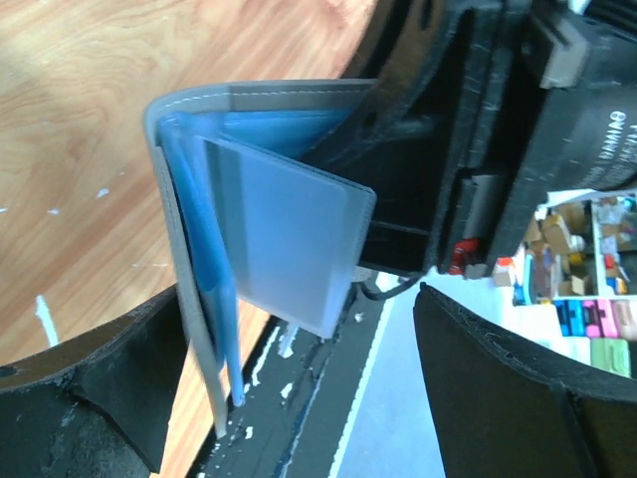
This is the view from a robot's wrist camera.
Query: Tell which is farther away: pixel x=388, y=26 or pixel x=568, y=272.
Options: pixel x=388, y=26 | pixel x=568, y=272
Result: pixel x=568, y=272
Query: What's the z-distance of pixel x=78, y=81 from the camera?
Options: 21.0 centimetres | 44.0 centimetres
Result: 21.0 centimetres
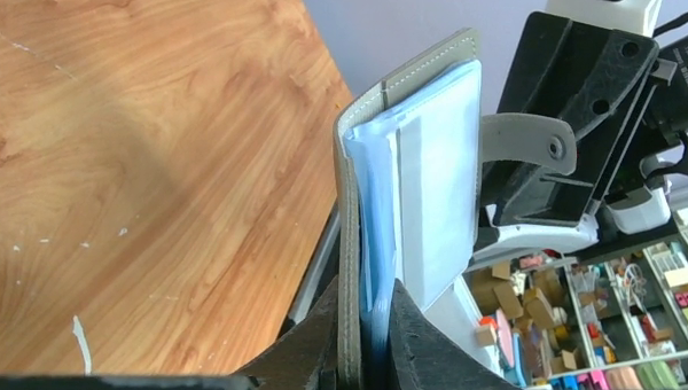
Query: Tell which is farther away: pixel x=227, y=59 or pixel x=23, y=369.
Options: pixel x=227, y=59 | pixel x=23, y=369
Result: pixel x=227, y=59
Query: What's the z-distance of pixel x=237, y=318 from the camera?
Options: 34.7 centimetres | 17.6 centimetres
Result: 34.7 centimetres
